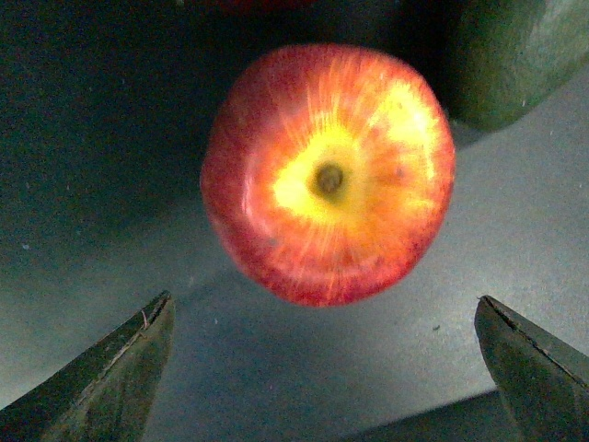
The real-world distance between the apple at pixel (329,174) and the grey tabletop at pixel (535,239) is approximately 12.3 centimetres.
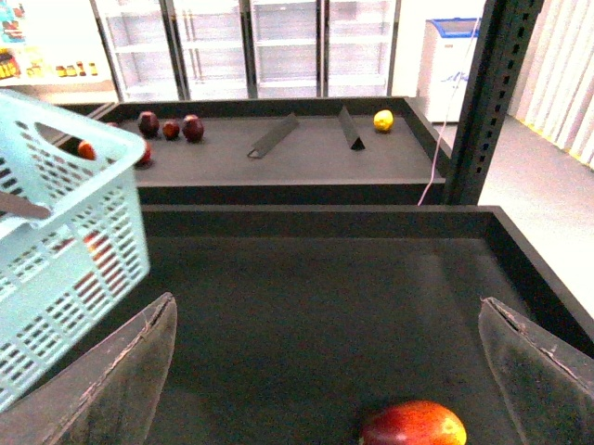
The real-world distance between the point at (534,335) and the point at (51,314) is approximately 43.8 centimetres.
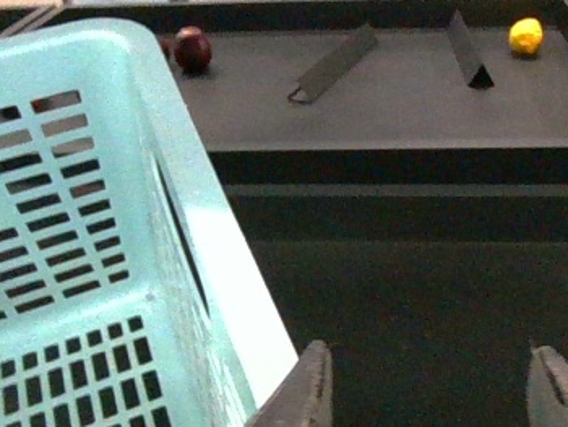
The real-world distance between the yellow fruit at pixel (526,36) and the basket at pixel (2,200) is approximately 114.5 centimetres.
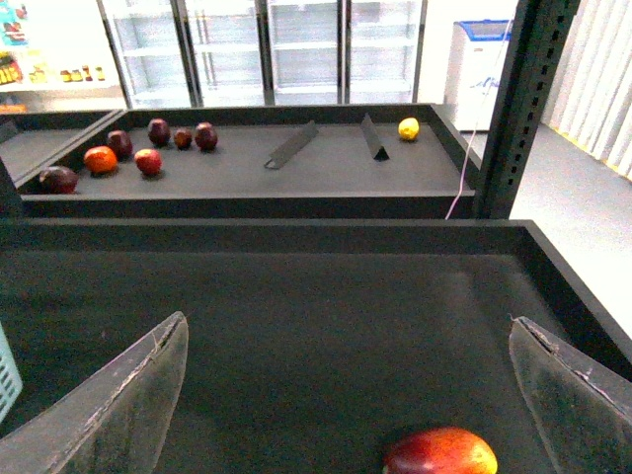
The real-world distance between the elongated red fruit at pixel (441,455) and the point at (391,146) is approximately 108.0 centimetres.
